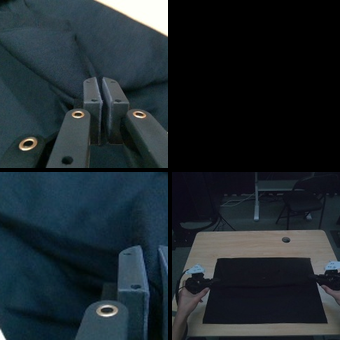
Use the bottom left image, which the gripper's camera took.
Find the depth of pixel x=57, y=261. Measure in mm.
Approx. 175mm.

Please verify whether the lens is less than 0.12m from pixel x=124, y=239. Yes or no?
No.

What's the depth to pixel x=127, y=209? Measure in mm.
Approx. 183mm.

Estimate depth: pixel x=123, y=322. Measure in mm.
Approx. 64mm.

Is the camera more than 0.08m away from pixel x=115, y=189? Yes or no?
Yes.

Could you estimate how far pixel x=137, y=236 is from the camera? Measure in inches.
Approx. 5.5in.

